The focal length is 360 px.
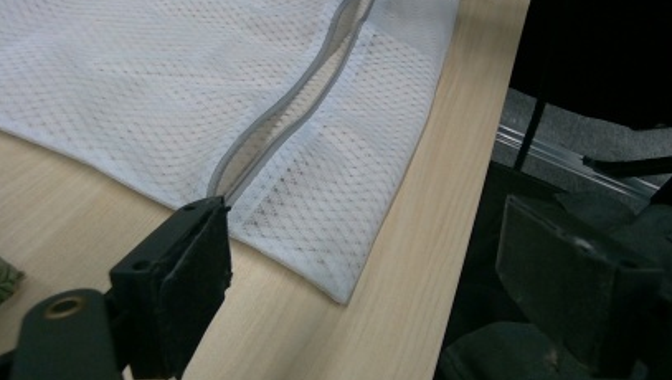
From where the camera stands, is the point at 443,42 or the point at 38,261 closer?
the point at 38,261

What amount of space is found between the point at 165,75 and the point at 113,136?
2.41 inches

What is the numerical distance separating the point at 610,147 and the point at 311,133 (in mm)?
1364

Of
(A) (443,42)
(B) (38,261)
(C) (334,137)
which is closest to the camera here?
(B) (38,261)

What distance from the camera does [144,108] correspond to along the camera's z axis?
8.89 inches

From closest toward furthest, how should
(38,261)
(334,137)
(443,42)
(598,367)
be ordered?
(598,367), (38,261), (334,137), (443,42)

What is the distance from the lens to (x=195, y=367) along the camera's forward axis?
0.151 m

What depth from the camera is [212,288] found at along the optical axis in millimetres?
86

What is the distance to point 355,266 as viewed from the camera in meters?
0.187

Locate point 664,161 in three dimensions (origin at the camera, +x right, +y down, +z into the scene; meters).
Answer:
(0.954, -0.084, 1.030)

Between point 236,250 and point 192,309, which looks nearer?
point 192,309

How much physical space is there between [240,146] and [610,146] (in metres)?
1.408

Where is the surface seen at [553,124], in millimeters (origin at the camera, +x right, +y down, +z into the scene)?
(750, -225, 1224)

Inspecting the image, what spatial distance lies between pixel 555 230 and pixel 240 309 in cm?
13.8

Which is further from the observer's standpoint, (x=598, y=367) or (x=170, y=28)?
(x=170, y=28)

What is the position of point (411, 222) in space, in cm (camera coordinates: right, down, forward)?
(4.4, 1.9, 21.0)

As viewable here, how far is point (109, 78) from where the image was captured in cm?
23.6

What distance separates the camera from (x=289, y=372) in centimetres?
15.5

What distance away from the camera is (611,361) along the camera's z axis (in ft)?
0.211

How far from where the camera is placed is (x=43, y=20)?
25.4cm

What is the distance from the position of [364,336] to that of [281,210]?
78mm

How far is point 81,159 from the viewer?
19.7 centimetres

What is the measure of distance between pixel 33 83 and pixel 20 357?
0.237 metres
